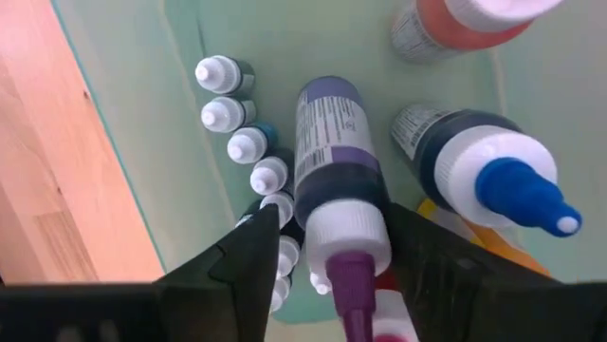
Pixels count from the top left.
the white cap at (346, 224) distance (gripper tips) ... 2.3 cm
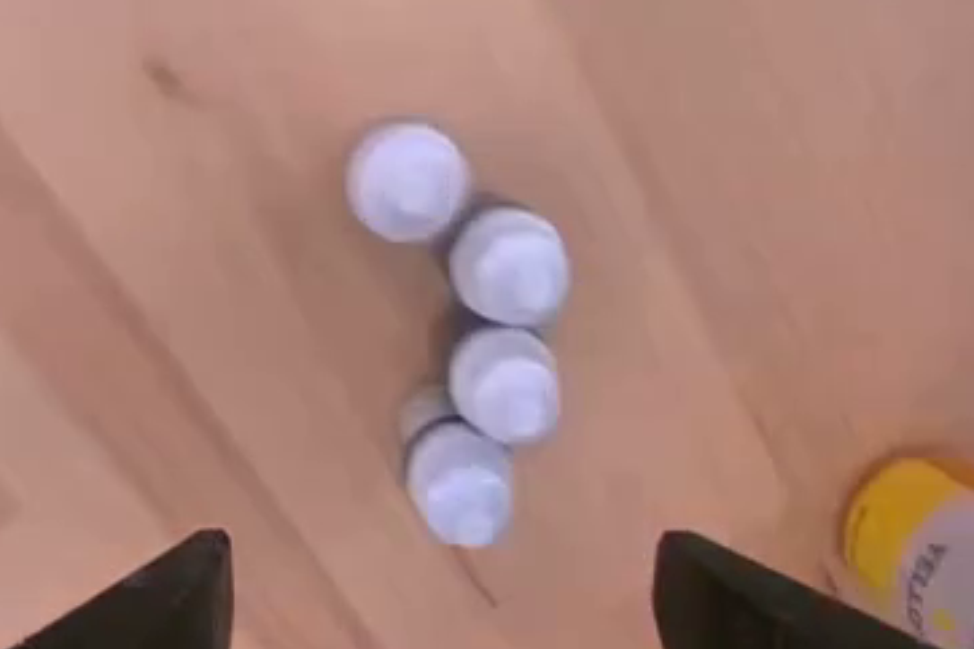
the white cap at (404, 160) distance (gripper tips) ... 6.1 cm
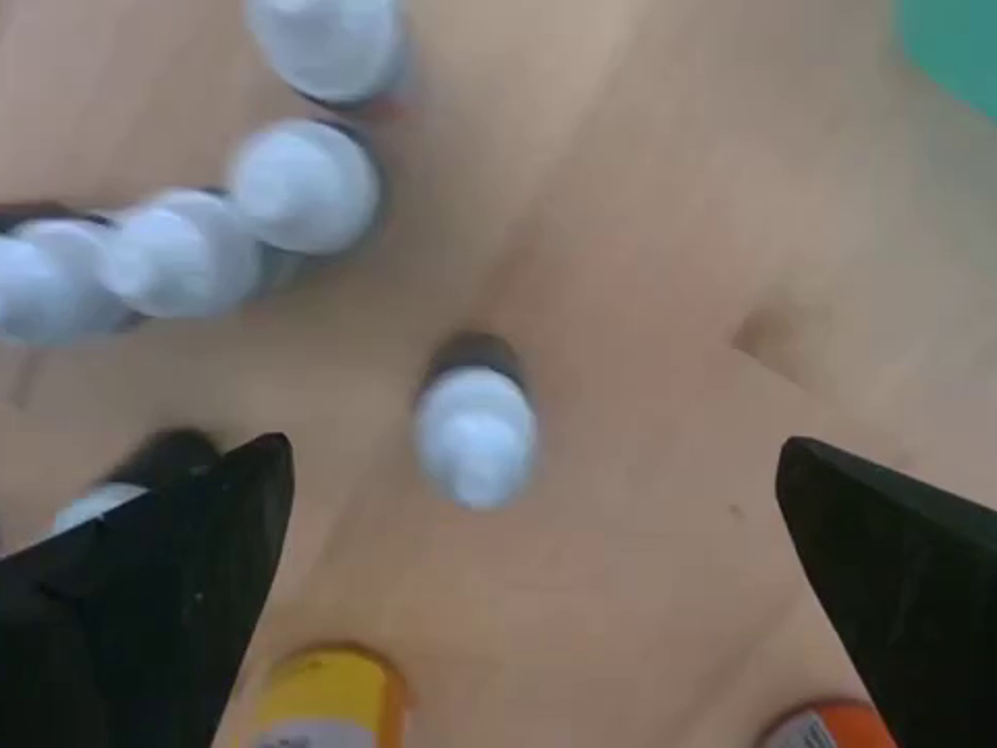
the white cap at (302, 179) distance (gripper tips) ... 5.9 cm
